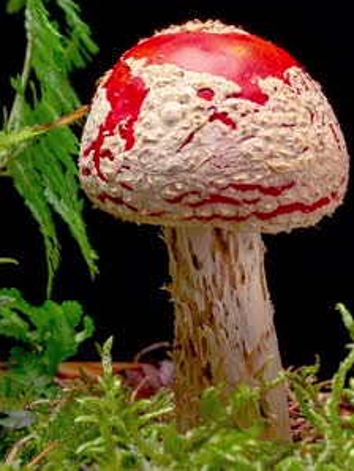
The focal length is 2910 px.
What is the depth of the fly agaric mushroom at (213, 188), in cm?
66.5
